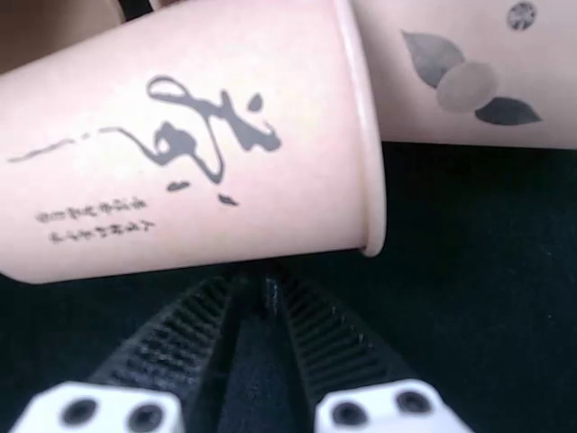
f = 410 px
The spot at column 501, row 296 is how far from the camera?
143mm
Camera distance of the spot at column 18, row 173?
83mm
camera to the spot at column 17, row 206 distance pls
85mm
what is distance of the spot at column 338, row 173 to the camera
75mm
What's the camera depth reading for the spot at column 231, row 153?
75mm
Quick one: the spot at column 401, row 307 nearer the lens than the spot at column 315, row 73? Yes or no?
no
